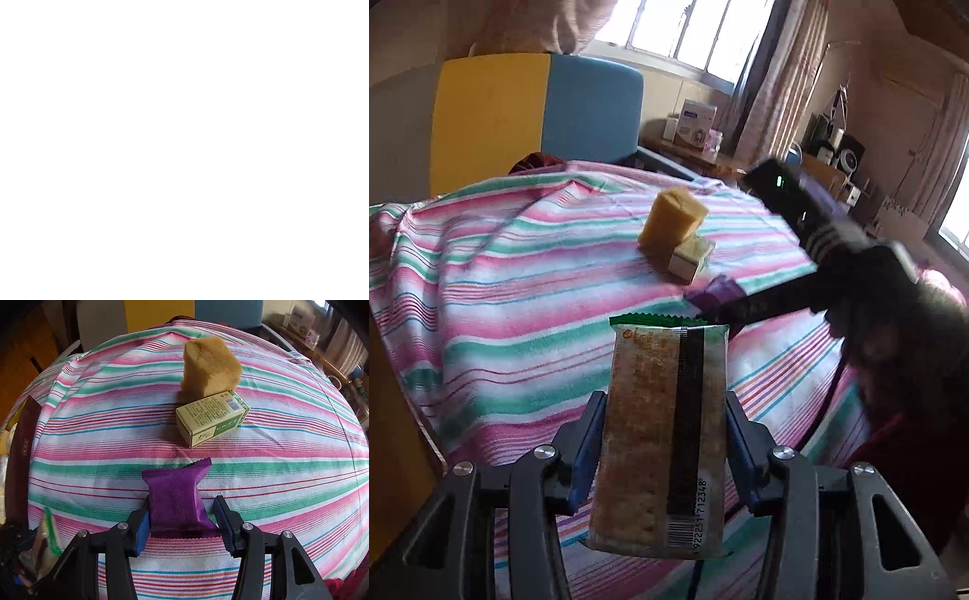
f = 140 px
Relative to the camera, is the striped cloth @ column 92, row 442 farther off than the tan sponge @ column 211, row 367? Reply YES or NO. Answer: YES
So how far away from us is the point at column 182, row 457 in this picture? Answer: It's about 13.5 centimeters away.
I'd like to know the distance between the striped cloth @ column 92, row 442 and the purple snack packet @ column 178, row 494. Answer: Just about 12.3 centimeters.
